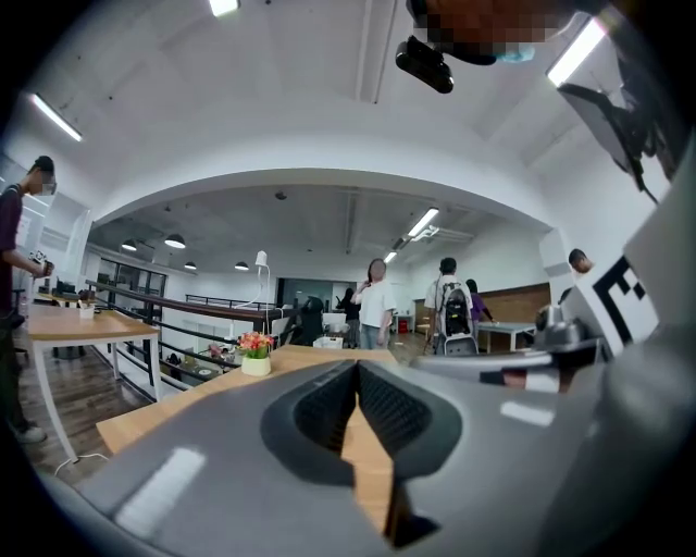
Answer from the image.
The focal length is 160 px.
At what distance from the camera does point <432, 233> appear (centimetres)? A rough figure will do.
Point <432, 233> sits about 332 cm away.

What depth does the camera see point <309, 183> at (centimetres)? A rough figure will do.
Somewhere near 131 cm.

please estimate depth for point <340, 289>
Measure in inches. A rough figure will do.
Estimated at 216 in.

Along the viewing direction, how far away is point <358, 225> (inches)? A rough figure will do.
I'd say 173 in.

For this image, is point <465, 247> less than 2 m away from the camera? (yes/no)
no

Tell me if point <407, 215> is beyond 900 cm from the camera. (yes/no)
no

